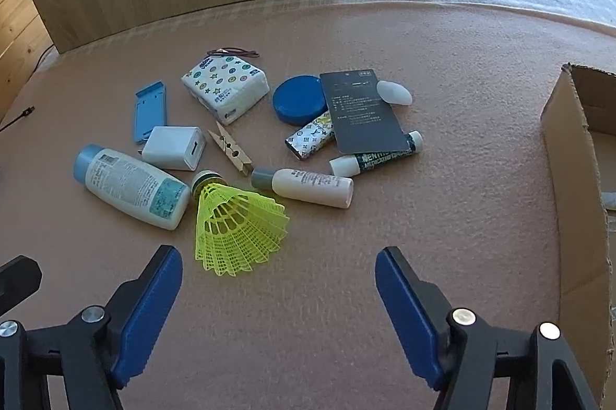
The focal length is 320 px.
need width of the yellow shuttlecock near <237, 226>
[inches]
2.4 inches wide.
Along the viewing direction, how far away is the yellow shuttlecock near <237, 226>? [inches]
About 8.3 inches from the camera.
